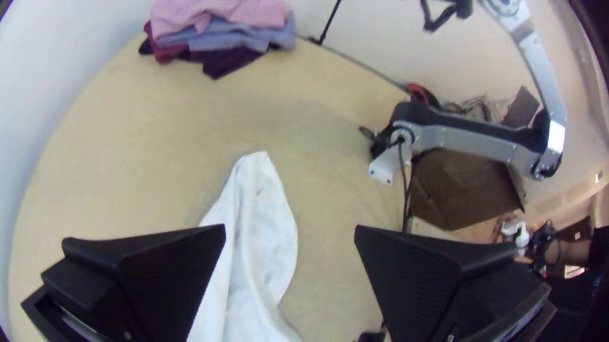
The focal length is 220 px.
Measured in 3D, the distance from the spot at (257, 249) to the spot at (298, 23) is 1916 mm.
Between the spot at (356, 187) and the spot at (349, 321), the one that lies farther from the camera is the spot at (356, 187).
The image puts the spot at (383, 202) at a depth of 377 mm.
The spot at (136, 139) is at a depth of 308 mm.
